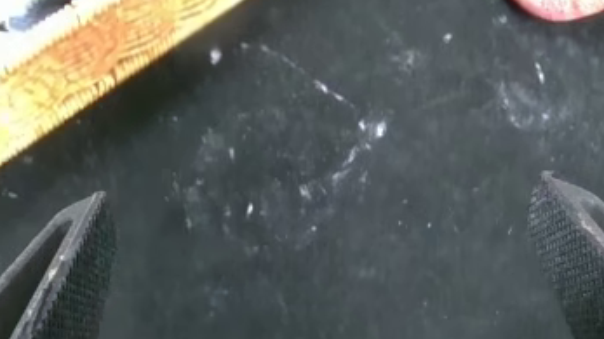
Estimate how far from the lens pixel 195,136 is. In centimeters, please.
27.2 centimeters.
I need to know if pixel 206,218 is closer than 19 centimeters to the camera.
No.
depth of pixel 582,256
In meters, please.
0.102 meters.
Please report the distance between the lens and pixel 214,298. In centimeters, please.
25.1 centimeters.
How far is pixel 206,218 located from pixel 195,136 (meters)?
0.041 meters.
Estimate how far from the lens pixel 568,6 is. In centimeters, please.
30.4 centimeters.
